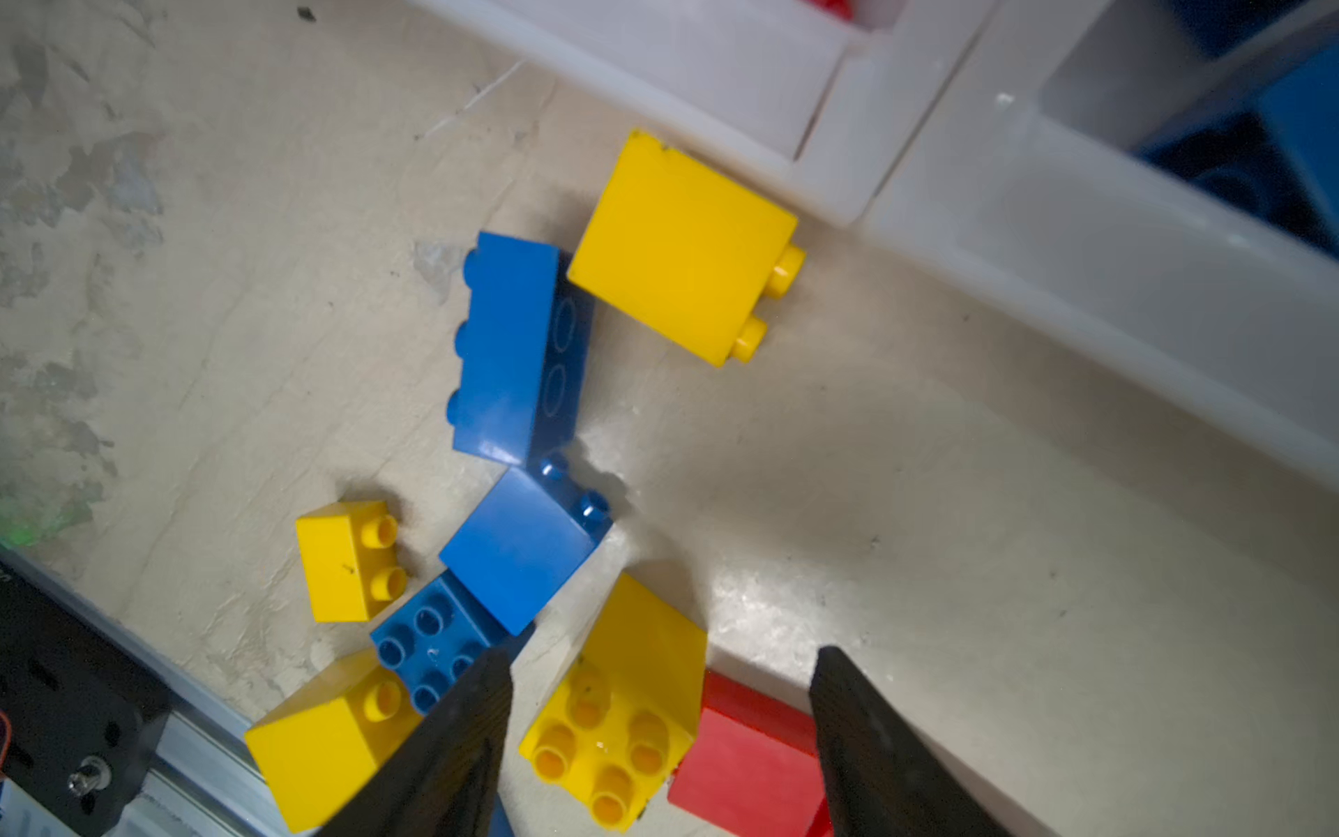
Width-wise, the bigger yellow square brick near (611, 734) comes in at 0.032 metres.
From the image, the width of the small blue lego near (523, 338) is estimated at 0.034 metres.
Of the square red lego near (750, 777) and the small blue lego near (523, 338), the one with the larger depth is the square red lego.
